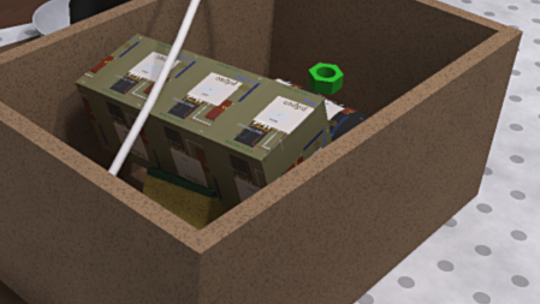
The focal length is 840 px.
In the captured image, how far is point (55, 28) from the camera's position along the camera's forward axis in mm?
988

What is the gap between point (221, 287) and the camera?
492mm

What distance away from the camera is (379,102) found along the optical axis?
0.814 metres

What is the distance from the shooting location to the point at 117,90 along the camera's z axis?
633 mm

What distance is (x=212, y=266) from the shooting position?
0.472m

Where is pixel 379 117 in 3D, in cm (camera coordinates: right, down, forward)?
(7.4, -2.4, 58.2)

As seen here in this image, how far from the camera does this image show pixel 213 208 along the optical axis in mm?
615

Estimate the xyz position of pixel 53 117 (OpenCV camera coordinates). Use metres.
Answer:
(-0.176, -0.028, 0.672)

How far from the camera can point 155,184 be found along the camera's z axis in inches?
25.26

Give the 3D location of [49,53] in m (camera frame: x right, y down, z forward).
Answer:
(-0.170, -0.076, 0.639)

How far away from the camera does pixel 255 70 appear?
87.3cm

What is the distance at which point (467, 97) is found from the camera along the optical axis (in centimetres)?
67.0
